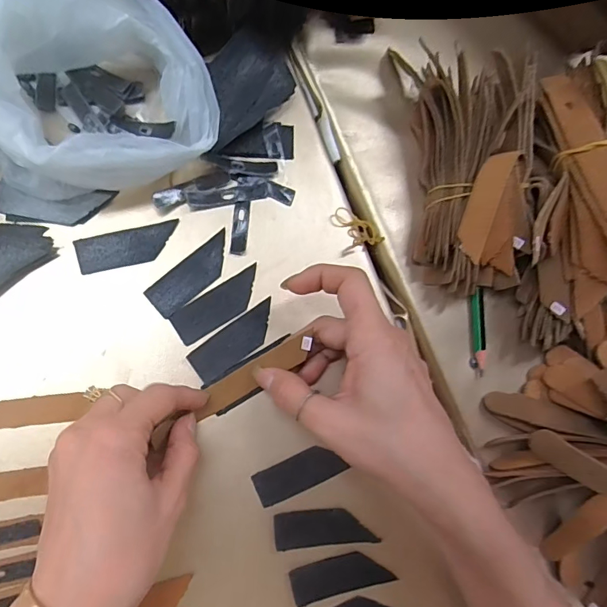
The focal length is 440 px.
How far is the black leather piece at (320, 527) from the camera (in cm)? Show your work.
Endpoints: (275, 548), (379, 539)
True size ≈ 6.6 cm
Size in the image = √((379 − 275)² + (548 − 539)²) = 104 px
Depth = focal length × true size ÷ size in the image = 440 × 6.6 ÷ 104 = 27.9 cm
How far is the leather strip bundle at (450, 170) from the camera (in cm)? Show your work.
Endpoints: (424, 41), (454, 291)
True size ≈ 16.2 cm
Size in the image = √((454 − 424)² + (291 − 41)²) = 252 px
Depth = focal length × true size ÷ size in the image = 440 × 16.2 ÷ 252 = 28.3 cm
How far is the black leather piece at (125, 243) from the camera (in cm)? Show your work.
Endpoints: (74, 248), (177, 226)
True size ≈ 6.6 cm
Size in the image = √((177 − 74)² + (248 − 226)²) = 105 px
Depth = focal length × true size ÷ size in the image = 440 × 6.6 ÷ 105 = 27.7 cm
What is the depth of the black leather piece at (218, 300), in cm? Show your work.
Endpoints: (169, 321), (256, 267)
True size ≈ 6.5 cm
Size in the image = √((256 − 169)² + (321 − 267)²) = 102 px
Depth = focal length × true size ÷ size in the image = 440 × 6.5 ÷ 102 = 28.0 cm
